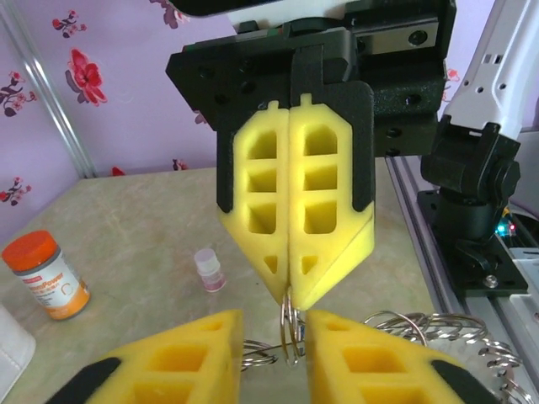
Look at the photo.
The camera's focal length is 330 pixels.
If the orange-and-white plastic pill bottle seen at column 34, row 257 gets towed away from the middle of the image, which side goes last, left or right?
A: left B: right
B
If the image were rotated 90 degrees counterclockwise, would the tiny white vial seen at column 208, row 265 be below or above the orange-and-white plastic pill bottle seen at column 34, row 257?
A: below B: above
B
